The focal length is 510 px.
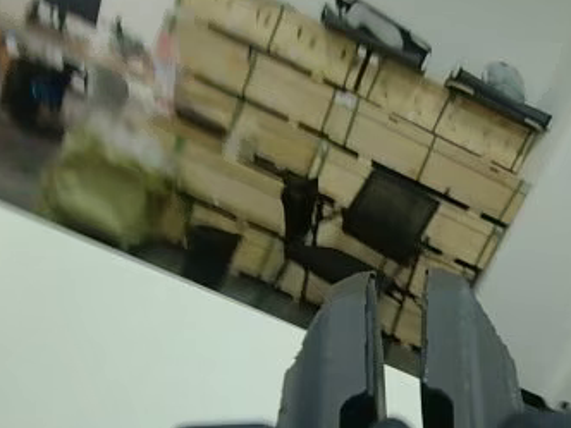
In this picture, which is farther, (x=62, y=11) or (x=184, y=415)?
(x=62, y=11)

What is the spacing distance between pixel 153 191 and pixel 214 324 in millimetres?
1985

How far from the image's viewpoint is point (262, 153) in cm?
284.1

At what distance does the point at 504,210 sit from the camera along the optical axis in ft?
8.330

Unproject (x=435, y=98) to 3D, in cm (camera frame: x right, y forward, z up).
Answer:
(79.2, 274.5, 61.6)

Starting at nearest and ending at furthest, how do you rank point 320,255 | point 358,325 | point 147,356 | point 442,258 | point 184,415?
point 358,325
point 184,415
point 147,356
point 320,255
point 442,258

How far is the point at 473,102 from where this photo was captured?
270.5 cm

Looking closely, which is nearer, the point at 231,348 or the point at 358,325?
the point at 358,325

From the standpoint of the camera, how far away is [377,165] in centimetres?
251.2

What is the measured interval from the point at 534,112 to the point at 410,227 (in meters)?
0.930

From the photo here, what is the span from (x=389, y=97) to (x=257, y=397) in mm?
2526

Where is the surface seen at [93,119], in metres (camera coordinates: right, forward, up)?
(-0.796, 2.547, 0.385)

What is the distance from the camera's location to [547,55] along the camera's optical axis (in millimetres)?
2739

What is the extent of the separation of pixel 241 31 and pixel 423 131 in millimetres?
1036

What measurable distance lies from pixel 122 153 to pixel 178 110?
580 millimetres

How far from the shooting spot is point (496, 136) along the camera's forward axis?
2.694 m

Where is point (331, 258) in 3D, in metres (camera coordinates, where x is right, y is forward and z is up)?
(0.196, 2.292, -0.194)

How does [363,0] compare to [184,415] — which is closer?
[184,415]

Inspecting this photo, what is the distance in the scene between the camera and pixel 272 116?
2831mm

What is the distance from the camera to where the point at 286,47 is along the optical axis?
2.831 m

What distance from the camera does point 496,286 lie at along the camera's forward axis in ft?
7.891

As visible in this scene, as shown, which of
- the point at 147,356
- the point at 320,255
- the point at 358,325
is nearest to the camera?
the point at 358,325

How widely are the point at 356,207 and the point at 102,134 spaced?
1.111 m
